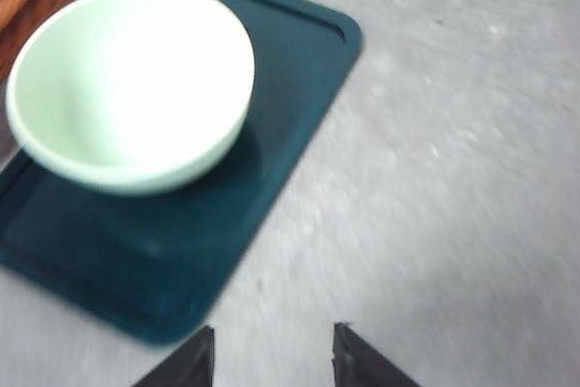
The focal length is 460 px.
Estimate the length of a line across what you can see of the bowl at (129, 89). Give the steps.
Real span: about 12.3 cm
Opposite edges: (6, 91), (251, 91)
Span in pixels = 251 - 6 = 245 px
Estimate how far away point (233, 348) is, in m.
0.256
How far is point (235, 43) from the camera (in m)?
0.251
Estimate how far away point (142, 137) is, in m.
0.295
